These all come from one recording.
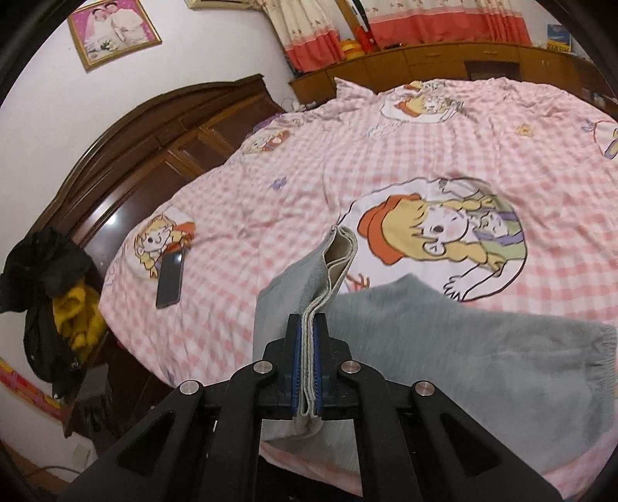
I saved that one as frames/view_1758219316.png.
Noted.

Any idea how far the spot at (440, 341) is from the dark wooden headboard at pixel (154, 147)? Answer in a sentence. The direct distance between the spot at (440, 341) and the dark wooden headboard at pixel (154, 147) works out to 131.7 centimetres.
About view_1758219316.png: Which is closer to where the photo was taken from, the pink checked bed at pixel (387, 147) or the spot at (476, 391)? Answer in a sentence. Between the pink checked bed at pixel (387, 147) and the spot at (476, 391), the one more in the foreground is the spot at (476, 391).
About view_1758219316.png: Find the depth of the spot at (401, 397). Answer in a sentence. The picture puts the spot at (401, 397) at a depth of 6.4 centimetres.
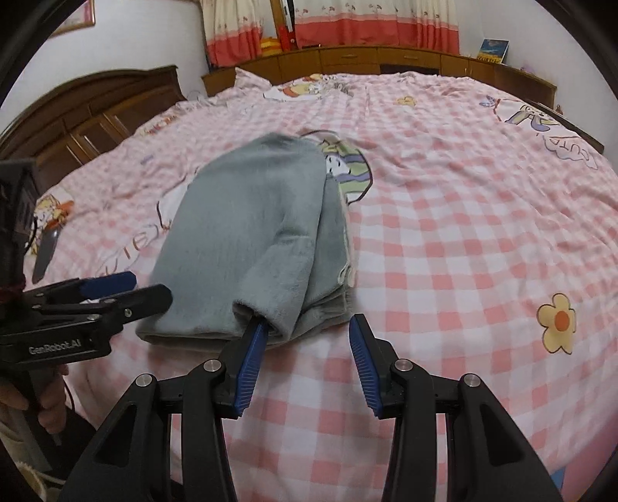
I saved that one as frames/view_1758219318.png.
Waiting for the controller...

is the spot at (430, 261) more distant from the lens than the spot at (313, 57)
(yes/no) no
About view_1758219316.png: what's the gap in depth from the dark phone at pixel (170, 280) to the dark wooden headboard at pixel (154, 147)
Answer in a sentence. The dark wooden headboard at pixel (154, 147) is more remote from the camera than the dark phone at pixel (170, 280) by 40.0 centimetres.
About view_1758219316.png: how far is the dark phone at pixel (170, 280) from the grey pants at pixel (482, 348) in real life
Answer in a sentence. The actual distance between the grey pants at pixel (482, 348) and the dark phone at pixel (170, 280) is close to 60.8 centimetres.
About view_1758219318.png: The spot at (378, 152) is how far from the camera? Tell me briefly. The depth at the spot at (378, 152) is 30.0 centimetres.
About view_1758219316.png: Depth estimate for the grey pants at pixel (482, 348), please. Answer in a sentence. Looking through the camera, the grey pants at pixel (482, 348) are about 17.1 centimetres away.
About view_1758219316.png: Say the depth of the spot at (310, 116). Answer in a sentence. Measured from the camera, the spot at (310, 116) is 98.3 centimetres away.
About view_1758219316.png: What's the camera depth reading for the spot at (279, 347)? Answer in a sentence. In camera coordinates, the spot at (279, 347) has a depth of 9.1 centimetres.
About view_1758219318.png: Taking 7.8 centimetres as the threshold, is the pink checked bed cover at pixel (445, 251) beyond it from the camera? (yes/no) yes
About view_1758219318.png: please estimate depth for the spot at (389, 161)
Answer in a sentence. The distance between the lens and the spot at (389, 161) is 28.9 centimetres.
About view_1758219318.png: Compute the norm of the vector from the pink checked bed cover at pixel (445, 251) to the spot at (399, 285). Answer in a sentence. The actual distance between the pink checked bed cover at pixel (445, 251) and the spot at (399, 285) is close to 5.5 centimetres.
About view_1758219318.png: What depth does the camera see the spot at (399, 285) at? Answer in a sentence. From where the picture was taken, the spot at (399, 285) is about 16.4 centimetres away.
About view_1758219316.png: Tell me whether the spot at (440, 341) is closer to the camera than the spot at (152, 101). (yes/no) yes
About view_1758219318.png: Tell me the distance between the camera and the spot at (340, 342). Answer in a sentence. The distance between the camera and the spot at (340, 342) comes out to 14.5 centimetres.
